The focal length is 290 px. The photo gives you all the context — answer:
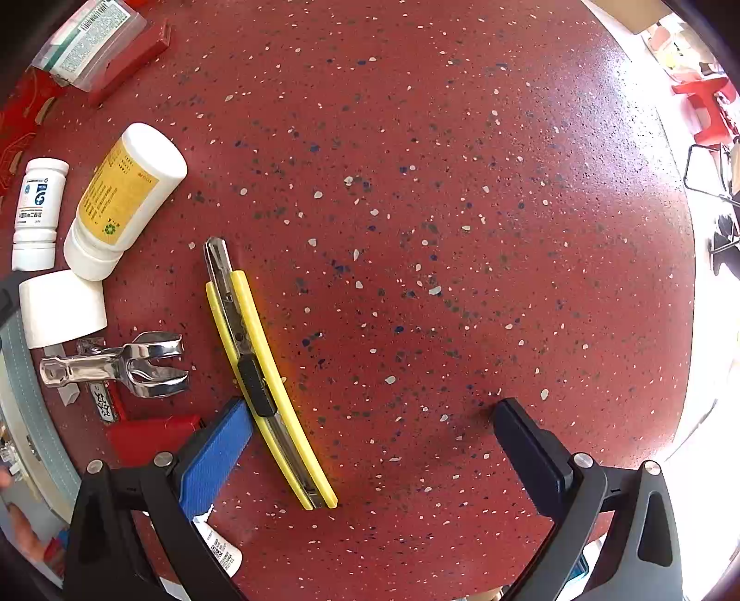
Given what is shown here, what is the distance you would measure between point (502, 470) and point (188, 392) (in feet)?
0.512

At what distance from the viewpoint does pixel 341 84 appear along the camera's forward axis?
0.279 feet

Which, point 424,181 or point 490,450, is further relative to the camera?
point 490,450

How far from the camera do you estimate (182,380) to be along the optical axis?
0.101 meters

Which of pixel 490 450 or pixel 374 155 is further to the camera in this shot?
pixel 490 450

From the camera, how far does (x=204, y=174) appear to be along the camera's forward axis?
0.091m

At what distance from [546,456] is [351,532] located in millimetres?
116

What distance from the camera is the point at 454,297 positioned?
101 millimetres

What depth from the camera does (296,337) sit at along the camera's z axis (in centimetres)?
10.3

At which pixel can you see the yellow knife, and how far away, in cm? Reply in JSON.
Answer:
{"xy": [266, 370], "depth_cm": 10.2}

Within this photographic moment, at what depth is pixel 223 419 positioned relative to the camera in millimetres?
90

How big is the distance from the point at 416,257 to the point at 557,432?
111 mm

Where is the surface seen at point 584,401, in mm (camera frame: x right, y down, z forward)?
(106, 43, 110)

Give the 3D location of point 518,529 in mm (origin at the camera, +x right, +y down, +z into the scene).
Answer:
(93, 137, 126)

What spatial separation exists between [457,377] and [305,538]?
5.14 inches

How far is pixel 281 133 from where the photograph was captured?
0.292ft

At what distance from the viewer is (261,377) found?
10.2 cm
